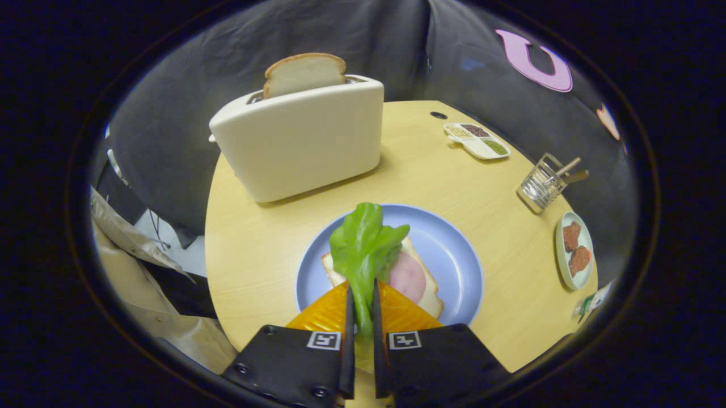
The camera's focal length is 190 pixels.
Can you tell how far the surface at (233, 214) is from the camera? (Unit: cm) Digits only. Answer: 25.3
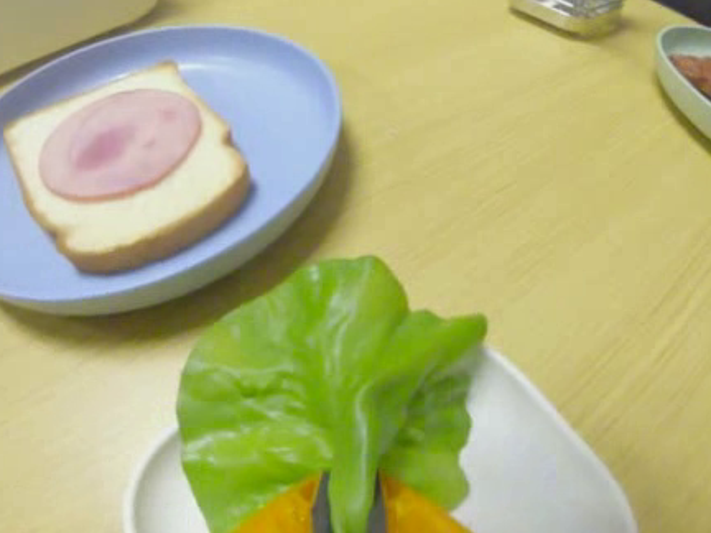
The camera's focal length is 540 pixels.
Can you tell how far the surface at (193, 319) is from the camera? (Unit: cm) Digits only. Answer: 21.1
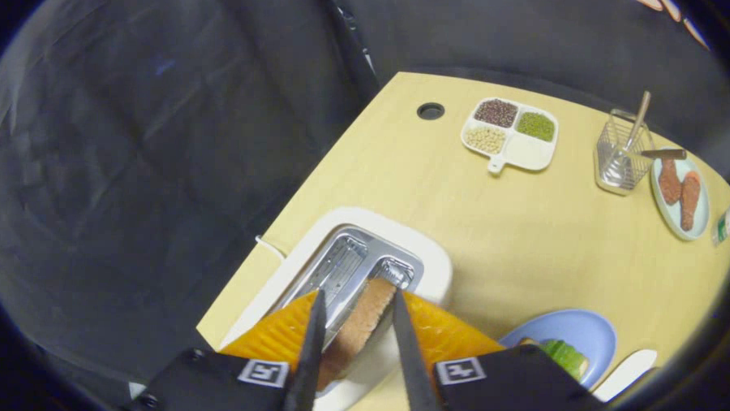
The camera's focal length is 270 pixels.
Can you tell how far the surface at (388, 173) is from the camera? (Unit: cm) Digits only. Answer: 43.3
